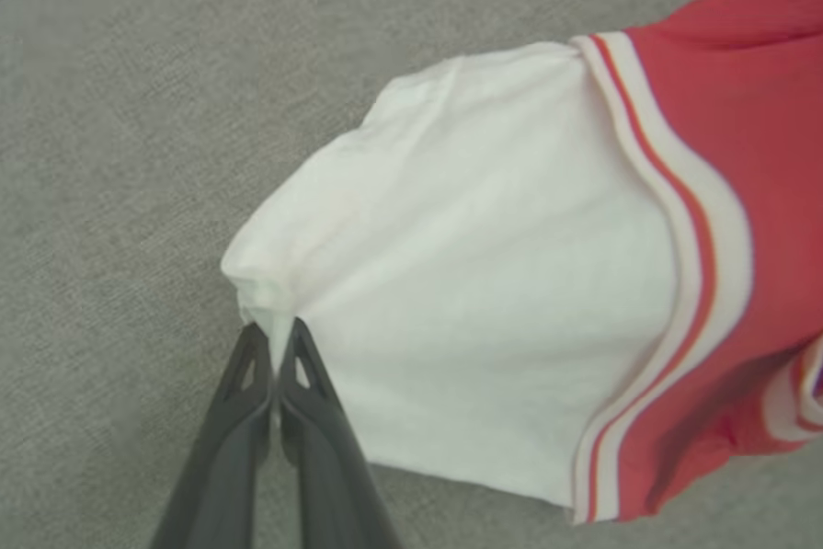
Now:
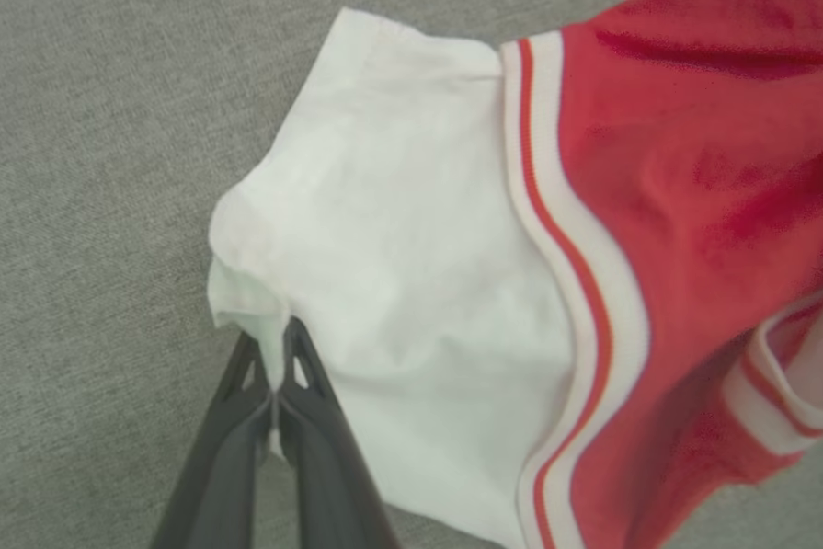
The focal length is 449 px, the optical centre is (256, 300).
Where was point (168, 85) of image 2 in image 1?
[153, 347]
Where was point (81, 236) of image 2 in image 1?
[99, 500]
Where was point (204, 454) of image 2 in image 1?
on the gripper
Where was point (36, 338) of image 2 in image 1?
out of view
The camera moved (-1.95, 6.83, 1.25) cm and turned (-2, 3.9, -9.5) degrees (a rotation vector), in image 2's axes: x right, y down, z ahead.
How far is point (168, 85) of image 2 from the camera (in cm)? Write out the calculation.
Same point in image 1: (153, 347)
Lens distortion: small
Corrected for the turn = (153, 347) rotated by (2, -3.9, 9.5) degrees = (115, 312)
Disparity in y = 312 - 85 = 227 px
Pixels from centre = 312 - 300 = 12 px
Depth = (focal length × move down - pixels from centre × move ahead) / disparity = (449 × 6.83 - 12 × 1.25) / 227 = (3066.67 - 15) / 227 = 3051.67 / 227 = 13.4 cm
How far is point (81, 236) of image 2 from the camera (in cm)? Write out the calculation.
Same point in image 1: (99, 500)
Lens distortion: small
Corrected for the turn = (99, 500) rotated by (2, -3.9, 9.5) degrees = (36, 456)
Disparity in y = 456 - 236 = 220 px
Pixels from centre = 456 - 300 = 156 px
Depth = (focal length × move down - pixels from centre × move ahead) / disparity = (449 × 6.83 - 156 × 1.25) / 220 = (3066.67 - 195) / 220 = 2871.67 / 220 = 13.1 cm
